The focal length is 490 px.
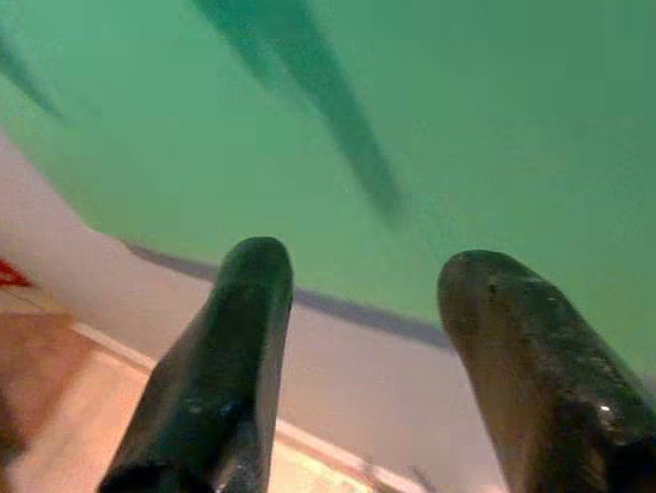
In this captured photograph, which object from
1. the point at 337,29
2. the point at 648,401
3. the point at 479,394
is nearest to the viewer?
the point at 648,401

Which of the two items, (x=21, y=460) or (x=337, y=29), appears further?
(x=21, y=460)

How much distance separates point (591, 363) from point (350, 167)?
0.119 m

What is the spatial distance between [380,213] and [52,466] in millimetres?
961

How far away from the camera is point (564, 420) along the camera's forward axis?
0.060m

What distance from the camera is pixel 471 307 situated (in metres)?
0.086

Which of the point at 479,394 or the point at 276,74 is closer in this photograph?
the point at 479,394

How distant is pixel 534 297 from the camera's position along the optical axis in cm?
7.3

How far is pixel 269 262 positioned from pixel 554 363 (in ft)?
0.162

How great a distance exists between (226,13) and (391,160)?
67 millimetres

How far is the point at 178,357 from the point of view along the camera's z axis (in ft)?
0.215

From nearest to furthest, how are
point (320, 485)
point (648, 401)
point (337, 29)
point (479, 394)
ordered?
1. point (648, 401)
2. point (479, 394)
3. point (337, 29)
4. point (320, 485)

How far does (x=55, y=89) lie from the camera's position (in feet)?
0.806

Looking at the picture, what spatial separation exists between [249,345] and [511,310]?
39 mm

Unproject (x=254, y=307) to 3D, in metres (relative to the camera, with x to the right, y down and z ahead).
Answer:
(-0.011, 0.009, 0.071)

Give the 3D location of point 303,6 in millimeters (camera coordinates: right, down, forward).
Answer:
(-7, -65, 133)

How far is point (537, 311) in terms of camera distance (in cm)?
7.1

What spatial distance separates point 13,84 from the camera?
0.270 m

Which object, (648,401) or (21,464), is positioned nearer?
(648,401)

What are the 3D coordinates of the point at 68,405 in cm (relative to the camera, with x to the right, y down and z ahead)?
(-50.1, 30.6, 95.0)

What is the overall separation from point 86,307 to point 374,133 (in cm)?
76.3

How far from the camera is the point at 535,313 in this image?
7.1cm

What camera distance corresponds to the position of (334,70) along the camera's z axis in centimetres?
14.4
